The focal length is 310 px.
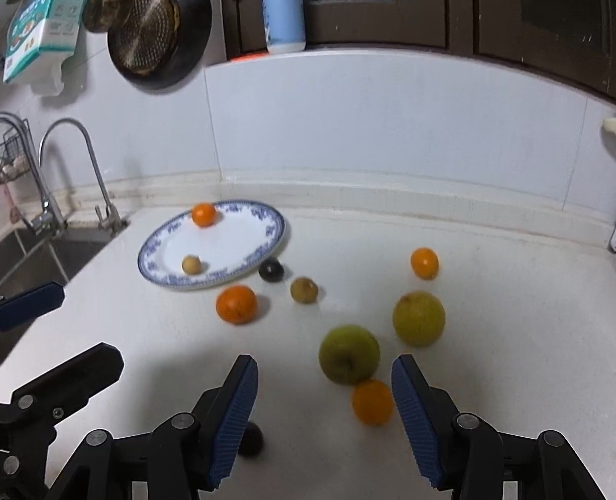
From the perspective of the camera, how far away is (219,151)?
19.82 inches

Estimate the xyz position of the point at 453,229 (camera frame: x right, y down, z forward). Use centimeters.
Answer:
(21.9, -3.5, 42.9)

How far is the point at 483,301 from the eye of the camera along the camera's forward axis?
0.991 feet

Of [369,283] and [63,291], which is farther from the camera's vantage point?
[369,283]

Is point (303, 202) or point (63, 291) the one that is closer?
point (63, 291)

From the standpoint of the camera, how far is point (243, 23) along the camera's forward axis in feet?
1.377

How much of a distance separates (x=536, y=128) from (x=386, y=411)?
0.430 metres

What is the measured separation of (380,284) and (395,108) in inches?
9.82

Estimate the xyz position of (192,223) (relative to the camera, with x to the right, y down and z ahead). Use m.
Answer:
(-0.191, -0.047, 0.487)

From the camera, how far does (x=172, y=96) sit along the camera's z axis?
0.457m

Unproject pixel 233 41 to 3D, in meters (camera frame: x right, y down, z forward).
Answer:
(-0.134, -0.367, 0.442)

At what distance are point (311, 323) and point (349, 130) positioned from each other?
0.943 ft

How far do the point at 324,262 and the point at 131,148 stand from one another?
475 mm

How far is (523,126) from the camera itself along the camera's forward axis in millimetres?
342

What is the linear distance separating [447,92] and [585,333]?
35.6cm

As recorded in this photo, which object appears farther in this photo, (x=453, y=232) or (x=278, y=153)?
(x=278, y=153)

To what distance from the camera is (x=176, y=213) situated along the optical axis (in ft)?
1.790

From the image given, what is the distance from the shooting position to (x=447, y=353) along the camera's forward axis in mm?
253

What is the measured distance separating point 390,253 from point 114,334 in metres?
0.354

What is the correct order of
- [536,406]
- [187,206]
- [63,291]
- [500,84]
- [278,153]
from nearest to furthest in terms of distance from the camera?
[63,291] → [536,406] → [500,84] → [278,153] → [187,206]

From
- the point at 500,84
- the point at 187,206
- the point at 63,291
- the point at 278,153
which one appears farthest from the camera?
the point at 187,206

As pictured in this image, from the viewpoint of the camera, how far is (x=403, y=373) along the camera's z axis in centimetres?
9.9

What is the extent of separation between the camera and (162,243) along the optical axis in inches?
17.34
